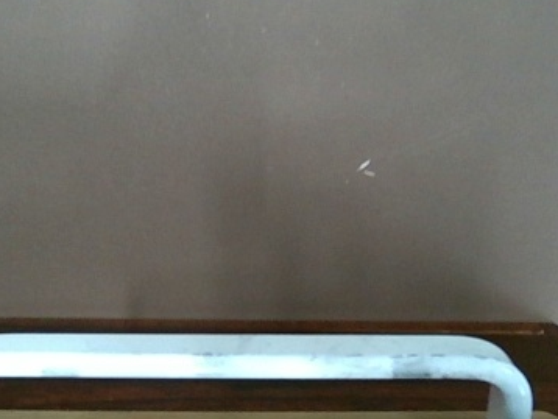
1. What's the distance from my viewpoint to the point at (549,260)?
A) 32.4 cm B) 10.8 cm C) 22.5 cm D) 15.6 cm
A
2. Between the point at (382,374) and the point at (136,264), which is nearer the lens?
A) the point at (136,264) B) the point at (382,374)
B
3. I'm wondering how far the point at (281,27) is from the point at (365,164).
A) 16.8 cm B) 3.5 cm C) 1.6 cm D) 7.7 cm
D
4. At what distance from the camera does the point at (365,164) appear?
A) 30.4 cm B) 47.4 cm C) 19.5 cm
A
